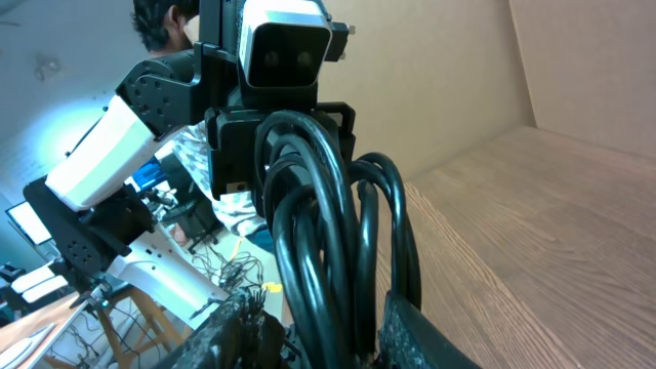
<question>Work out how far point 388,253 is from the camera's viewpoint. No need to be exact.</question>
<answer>0.75 m</answer>
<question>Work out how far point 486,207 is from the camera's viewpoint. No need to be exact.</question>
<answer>0.74 m</answer>
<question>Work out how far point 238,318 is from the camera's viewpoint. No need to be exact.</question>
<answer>0.07 m</answer>
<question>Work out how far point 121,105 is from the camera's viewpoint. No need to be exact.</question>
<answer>0.30 m</answer>
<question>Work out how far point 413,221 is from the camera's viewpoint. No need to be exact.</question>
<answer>0.82 m</answer>
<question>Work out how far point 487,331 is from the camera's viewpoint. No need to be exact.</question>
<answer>0.49 m</answer>
